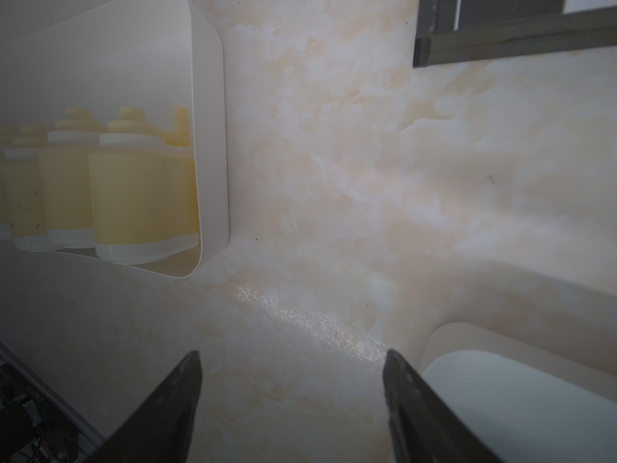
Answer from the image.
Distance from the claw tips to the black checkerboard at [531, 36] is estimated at 17.0 cm.
